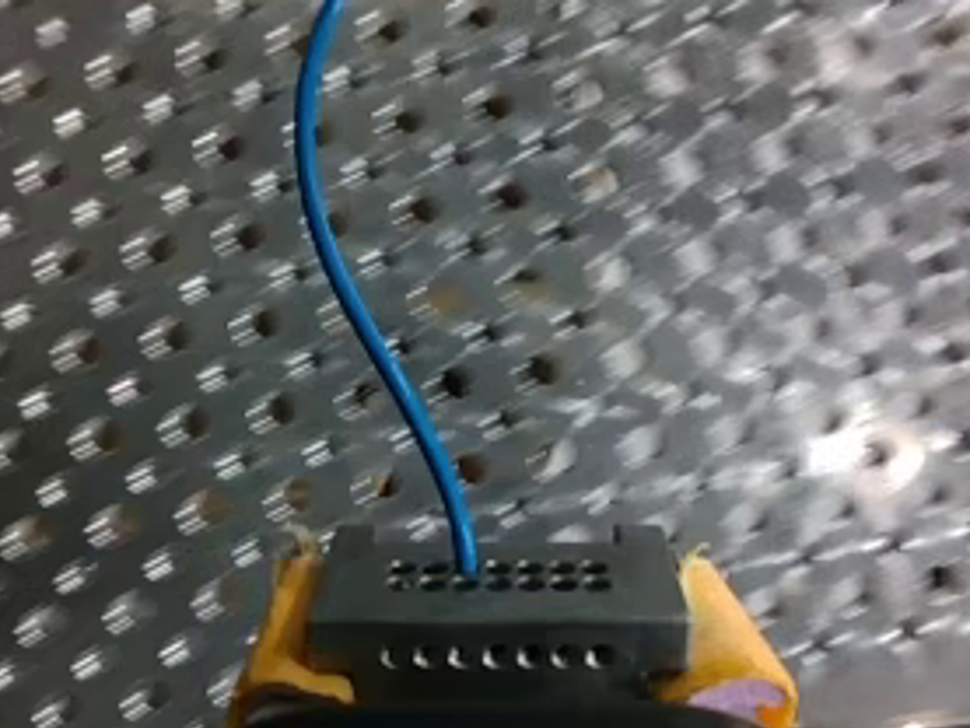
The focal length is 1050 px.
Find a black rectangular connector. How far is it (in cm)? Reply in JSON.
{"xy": [562, 628], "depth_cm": 11.2}
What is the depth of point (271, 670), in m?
0.113
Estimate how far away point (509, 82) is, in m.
0.231
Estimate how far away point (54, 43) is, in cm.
23.1
